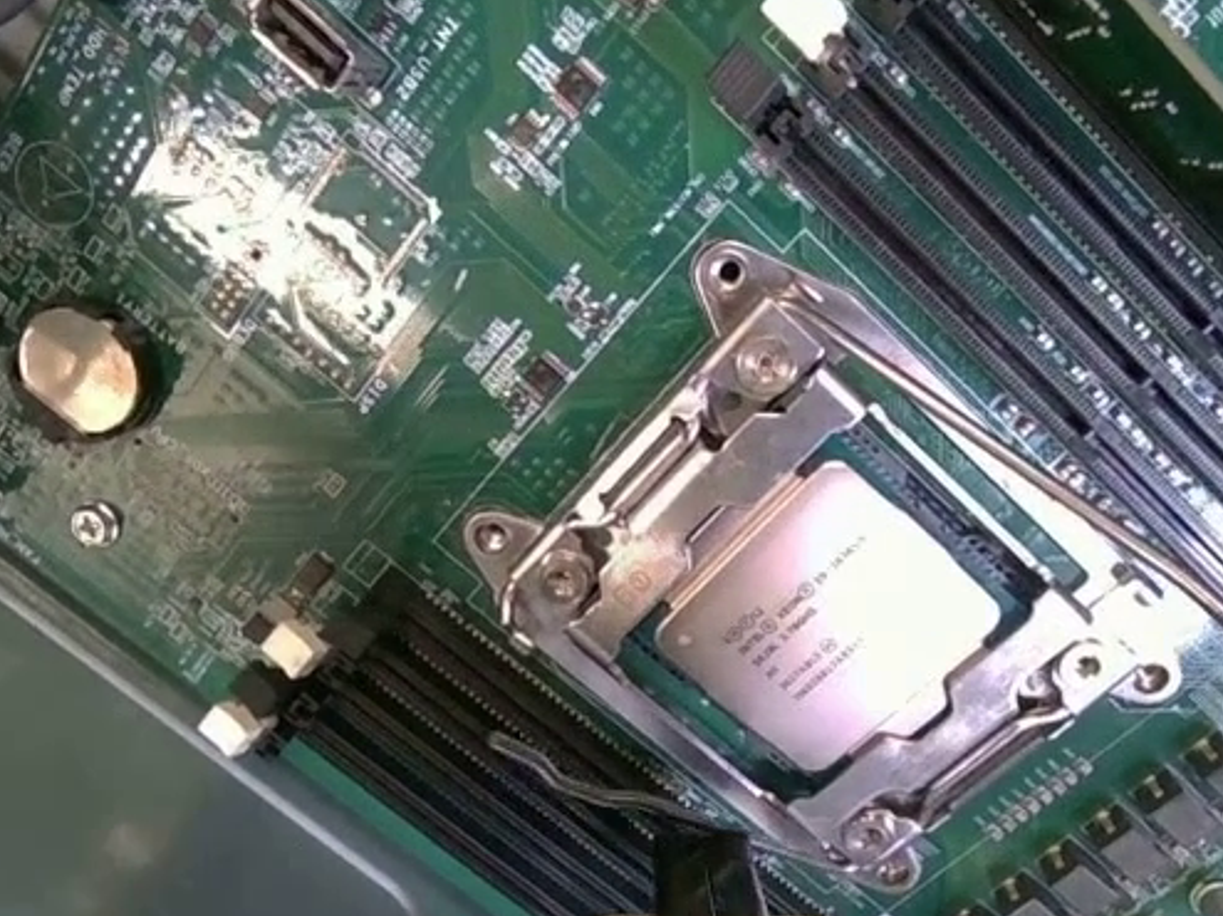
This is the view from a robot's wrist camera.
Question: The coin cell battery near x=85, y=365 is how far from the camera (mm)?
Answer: Somewhere near 153 millimeters.

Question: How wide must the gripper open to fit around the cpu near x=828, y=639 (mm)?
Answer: roughly 43 millimeters

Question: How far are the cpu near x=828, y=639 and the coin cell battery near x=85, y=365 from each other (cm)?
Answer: Straight line: 13 centimeters.

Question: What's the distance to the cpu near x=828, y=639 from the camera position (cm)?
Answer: Close to 15 centimeters.

